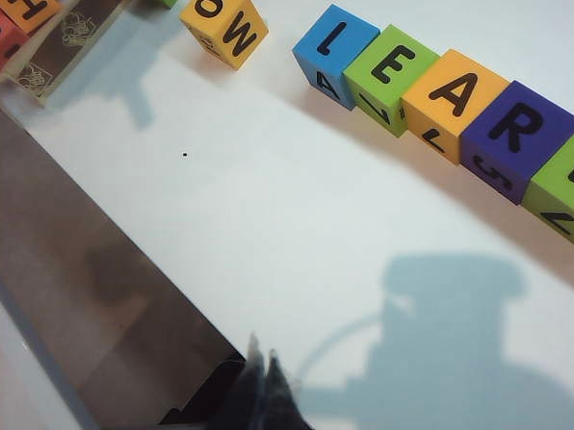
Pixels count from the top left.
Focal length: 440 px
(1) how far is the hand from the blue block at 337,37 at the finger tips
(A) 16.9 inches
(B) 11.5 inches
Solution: (B) 11.5 inches
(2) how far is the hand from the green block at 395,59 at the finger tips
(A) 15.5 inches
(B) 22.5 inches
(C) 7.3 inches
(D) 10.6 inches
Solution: (D) 10.6 inches
